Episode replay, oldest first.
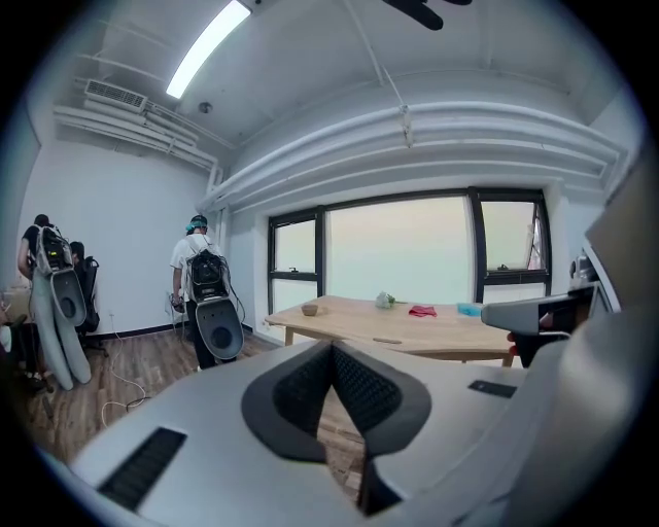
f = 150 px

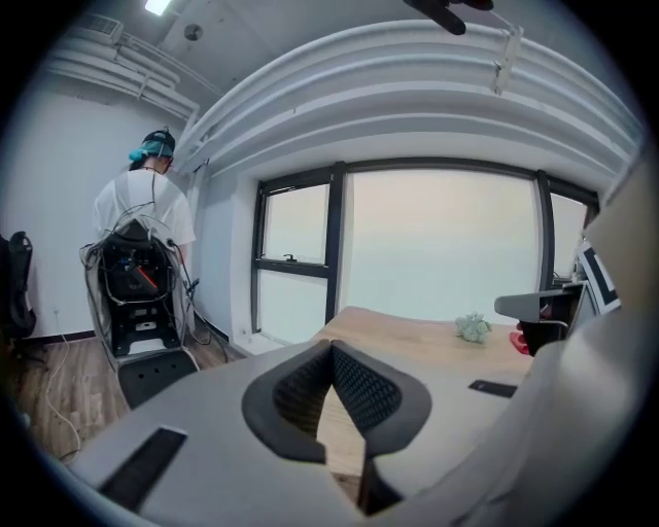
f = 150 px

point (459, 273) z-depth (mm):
886
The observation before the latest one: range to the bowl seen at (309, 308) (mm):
947
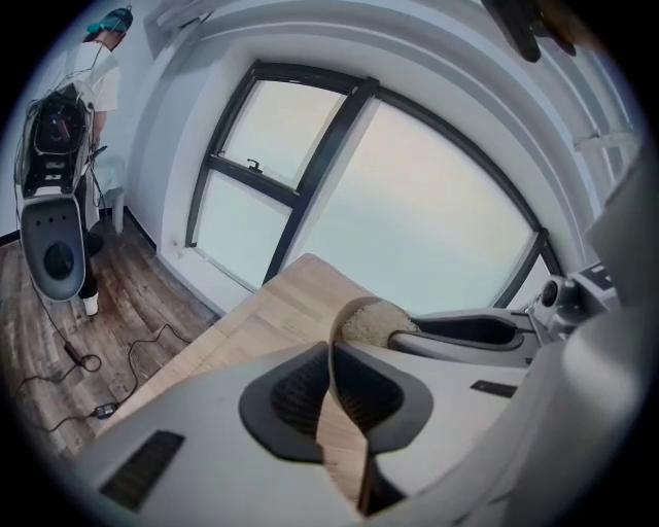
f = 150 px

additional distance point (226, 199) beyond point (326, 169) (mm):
231
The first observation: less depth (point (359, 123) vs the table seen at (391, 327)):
table seen at (391, 327)
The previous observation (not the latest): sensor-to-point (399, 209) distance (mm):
1062
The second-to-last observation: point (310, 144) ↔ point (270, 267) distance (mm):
1139
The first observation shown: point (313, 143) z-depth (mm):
1028
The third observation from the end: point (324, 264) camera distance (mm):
1879
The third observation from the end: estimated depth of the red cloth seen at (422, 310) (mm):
898
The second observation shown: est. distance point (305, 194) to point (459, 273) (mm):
1398
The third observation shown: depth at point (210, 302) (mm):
931
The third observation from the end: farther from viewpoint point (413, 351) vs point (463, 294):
point (463, 294)
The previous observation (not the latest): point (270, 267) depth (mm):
1492
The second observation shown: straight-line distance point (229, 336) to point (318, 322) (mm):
1020
